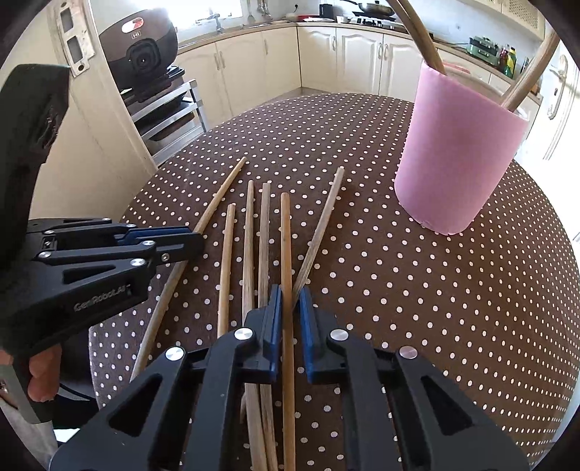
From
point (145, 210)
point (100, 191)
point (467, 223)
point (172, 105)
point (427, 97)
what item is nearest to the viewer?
point (427, 97)

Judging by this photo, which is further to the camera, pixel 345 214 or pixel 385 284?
pixel 345 214

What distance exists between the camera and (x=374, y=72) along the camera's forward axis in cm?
128.1

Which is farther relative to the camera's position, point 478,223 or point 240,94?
point 240,94

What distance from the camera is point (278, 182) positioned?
0.547ft

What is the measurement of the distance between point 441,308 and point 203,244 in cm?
15.4

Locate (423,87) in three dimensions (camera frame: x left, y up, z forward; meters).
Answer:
(-0.073, 0.081, 0.085)

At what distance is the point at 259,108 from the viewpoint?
0.25 m

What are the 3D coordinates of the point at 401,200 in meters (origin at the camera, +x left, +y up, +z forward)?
(-0.081, 0.026, 0.146)

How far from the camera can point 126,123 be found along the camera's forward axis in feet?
0.69

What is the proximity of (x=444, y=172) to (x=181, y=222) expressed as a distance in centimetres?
18.2

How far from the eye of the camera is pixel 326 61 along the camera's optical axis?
1.45 metres

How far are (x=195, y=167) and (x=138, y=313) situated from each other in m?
0.14

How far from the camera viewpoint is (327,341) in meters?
0.07

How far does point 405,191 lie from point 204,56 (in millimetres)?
1518

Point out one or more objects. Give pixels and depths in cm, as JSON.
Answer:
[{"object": "pink cup", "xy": [460, 152], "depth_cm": 8.7}]

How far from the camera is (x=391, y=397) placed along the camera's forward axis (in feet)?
0.17

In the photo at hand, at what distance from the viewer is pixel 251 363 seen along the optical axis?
62 millimetres
